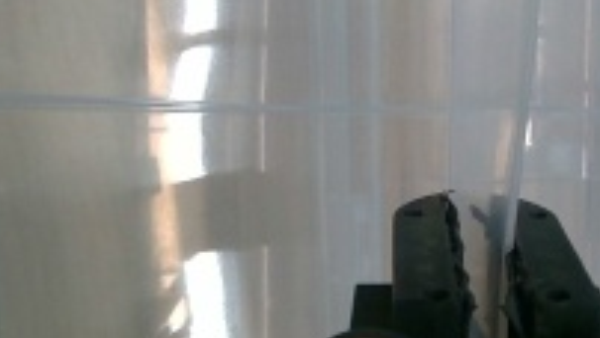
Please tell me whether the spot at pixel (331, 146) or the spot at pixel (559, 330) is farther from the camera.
the spot at pixel (331, 146)

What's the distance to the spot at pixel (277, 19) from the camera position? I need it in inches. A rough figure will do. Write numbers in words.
eleven inches

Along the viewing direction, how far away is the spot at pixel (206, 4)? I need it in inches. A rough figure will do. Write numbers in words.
ten inches

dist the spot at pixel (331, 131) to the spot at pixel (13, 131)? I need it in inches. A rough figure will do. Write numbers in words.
five inches

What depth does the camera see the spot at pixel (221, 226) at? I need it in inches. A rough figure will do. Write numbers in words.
eleven inches

